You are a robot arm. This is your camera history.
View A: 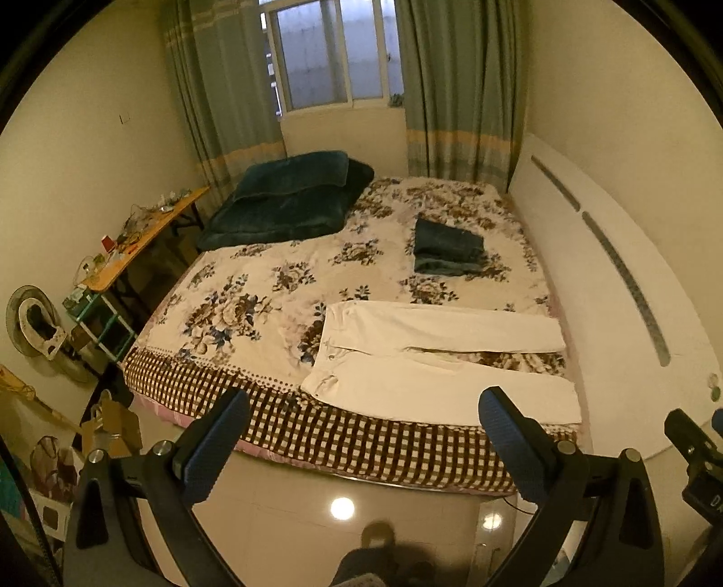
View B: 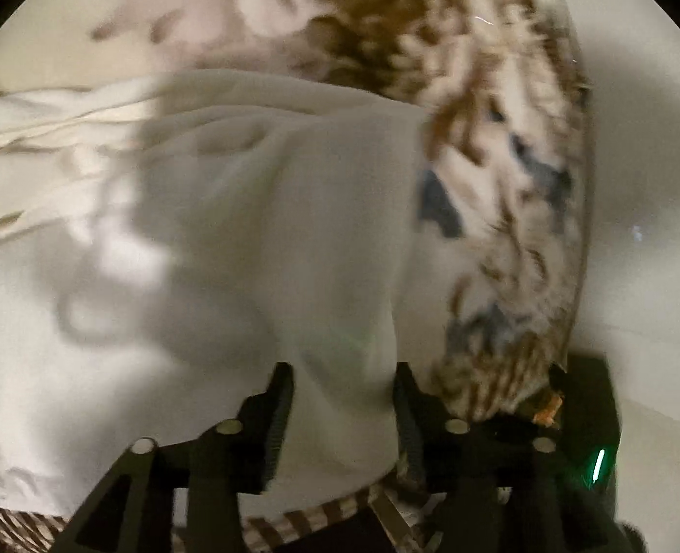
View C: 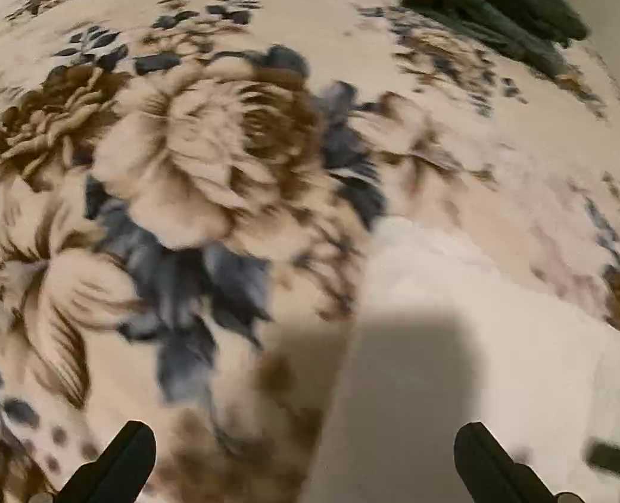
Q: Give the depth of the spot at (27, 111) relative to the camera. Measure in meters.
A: 0.22 m
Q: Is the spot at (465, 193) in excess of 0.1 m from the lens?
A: yes
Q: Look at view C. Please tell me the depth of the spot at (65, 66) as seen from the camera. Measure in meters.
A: 0.25 m
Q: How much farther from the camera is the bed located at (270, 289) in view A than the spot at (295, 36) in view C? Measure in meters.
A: 0.90 m
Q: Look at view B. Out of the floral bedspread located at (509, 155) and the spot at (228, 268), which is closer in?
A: the spot at (228, 268)
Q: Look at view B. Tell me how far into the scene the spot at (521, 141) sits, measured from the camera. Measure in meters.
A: 0.20 m
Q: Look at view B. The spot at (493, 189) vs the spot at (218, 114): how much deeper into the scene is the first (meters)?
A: 0.09 m
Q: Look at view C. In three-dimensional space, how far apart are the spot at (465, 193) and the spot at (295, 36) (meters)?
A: 0.21 m
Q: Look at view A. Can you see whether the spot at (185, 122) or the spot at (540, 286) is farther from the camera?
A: the spot at (185, 122)
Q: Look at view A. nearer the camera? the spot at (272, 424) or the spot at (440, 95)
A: the spot at (272, 424)
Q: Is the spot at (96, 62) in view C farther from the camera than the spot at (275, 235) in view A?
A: no
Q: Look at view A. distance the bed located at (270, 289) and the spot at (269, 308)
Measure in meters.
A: 0.12 m
